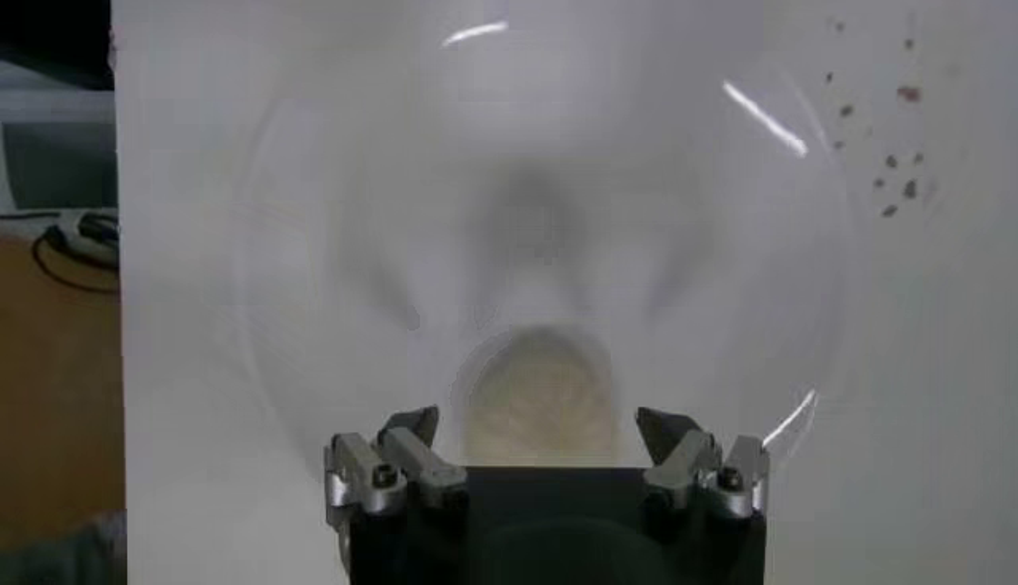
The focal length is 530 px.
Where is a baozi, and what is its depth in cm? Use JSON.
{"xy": [536, 398], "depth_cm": 28.7}
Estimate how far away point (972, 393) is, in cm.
31.7
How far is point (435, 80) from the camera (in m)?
0.28
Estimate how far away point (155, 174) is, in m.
0.27
